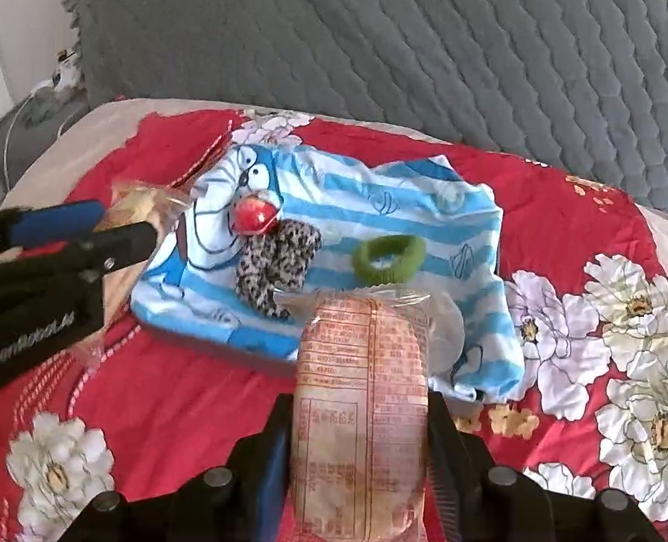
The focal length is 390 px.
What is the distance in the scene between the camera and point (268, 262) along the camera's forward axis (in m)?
0.353

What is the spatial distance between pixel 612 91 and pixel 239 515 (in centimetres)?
67.9

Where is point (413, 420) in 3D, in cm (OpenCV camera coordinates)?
(2.1, 4.0, 9.6)

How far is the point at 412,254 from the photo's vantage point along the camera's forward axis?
1.092 ft

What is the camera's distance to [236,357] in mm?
300

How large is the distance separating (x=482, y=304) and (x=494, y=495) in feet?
0.807

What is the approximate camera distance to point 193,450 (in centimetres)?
26.6

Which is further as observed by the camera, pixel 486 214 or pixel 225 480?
pixel 486 214

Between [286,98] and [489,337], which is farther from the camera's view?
[286,98]

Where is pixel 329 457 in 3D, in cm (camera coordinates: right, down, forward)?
(-0.2, 4.8, 9.1)

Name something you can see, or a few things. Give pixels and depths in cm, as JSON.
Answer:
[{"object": "blue striped cloth", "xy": [428, 218], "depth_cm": 40.1}]

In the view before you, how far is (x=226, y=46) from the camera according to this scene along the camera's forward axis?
1.812ft

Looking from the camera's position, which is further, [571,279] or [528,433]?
[571,279]

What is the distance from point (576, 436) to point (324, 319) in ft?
0.894

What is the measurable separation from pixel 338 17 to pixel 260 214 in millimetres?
360

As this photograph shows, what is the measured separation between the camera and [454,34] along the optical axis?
0.469 metres

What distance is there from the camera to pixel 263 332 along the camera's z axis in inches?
11.10

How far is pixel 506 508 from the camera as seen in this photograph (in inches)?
2.36
